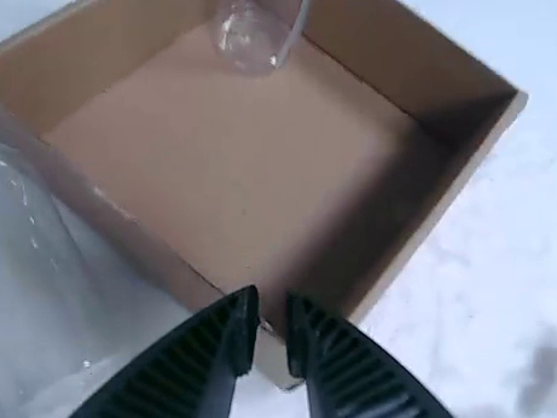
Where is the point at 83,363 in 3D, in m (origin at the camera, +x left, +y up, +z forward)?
(0.074, -0.059, 0.208)

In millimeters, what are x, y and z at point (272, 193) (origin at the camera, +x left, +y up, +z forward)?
(3, 7, 262)

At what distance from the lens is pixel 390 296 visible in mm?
249

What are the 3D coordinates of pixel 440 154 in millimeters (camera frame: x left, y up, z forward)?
(-89, 30, 298)

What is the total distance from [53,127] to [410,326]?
185 mm

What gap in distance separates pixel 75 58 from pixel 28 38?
30 mm

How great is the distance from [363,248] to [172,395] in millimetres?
175

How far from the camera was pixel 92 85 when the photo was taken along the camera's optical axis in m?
0.256

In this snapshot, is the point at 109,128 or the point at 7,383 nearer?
the point at 7,383

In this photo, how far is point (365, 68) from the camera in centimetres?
30.1

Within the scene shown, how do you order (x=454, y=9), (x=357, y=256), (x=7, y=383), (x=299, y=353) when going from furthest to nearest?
(x=454, y=9) > (x=357, y=256) > (x=7, y=383) > (x=299, y=353)

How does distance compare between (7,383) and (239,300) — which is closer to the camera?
(239,300)

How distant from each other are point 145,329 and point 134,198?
60mm

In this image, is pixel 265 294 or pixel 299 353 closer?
pixel 299 353

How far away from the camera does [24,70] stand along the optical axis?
0.701 ft

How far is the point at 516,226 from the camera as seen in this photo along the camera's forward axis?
283 millimetres

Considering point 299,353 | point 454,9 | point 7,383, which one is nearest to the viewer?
point 299,353

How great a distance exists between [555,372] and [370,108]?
16.2 centimetres

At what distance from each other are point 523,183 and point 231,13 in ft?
0.609

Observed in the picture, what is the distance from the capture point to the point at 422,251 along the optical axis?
0.265 meters

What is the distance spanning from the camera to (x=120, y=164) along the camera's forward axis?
25.1 centimetres

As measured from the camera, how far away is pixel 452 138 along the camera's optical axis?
294 millimetres

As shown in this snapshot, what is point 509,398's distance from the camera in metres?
0.239
